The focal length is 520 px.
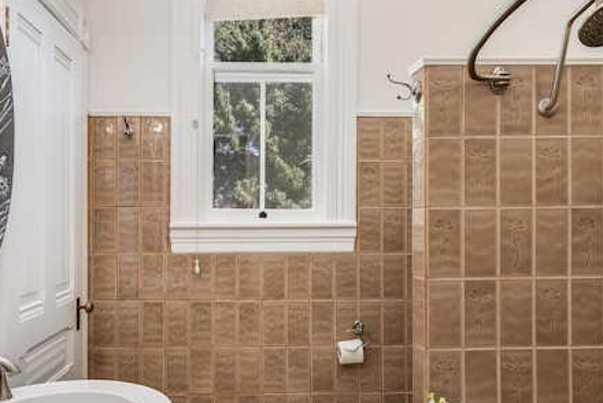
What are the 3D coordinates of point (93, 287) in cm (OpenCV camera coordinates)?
(-98, 40, 235)

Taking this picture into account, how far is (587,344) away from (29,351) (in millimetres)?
1789

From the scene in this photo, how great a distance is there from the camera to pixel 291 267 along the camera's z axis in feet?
8.10

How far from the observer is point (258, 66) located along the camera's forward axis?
2588 millimetres

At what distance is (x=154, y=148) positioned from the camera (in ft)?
7.98

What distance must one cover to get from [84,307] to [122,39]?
1.26 m

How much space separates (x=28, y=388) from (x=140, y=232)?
1.09m

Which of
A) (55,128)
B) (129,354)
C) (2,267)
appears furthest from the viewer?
(129,354)

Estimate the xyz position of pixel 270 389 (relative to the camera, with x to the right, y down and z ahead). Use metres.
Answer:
(-0.15, 0.90, 2.43)

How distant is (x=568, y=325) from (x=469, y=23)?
5.31ft

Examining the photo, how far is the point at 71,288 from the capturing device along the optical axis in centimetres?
214

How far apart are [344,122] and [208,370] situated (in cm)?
135

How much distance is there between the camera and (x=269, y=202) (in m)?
2.60

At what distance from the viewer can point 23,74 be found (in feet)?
5.54

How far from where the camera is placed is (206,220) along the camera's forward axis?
2.49 meters

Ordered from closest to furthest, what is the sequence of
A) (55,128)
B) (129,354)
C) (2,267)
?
(2,267)
(55,128)
(129,354)

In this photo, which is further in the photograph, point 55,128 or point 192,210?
point 192,210

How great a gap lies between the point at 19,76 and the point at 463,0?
206 centimetres

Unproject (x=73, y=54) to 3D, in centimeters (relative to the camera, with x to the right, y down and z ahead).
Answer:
(-97, -63, 217)

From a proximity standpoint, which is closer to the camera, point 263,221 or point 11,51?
point 11,51

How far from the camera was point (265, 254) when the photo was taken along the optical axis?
96.7 inches

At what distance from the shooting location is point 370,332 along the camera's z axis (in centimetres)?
250

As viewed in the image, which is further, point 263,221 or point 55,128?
point 263,221
